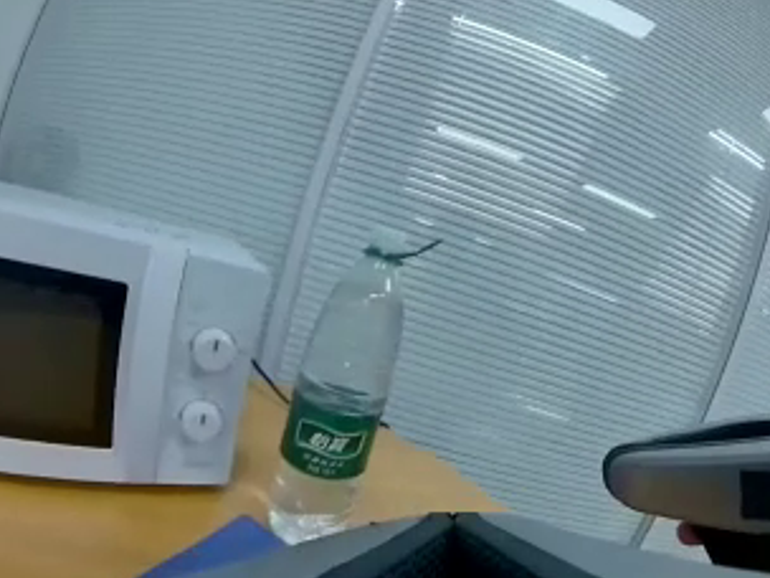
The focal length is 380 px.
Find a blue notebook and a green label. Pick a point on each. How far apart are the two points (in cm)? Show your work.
Blue notebook: at (241, 538), depth ≈ 32.7 cm
Green label: at (325, 444), depth ≈ 32.9 cm
Offset in the image plane ≈ 13.9 cm
Depth offset = 32.9 − 32.7 = 0.2 cm
Distance = √(offset in the image plane² + depth offset²) = √(13.9² + 0.2²) = 13.9 cm
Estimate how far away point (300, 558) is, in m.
0.072
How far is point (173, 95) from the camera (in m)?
0.706
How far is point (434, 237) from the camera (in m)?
0.799
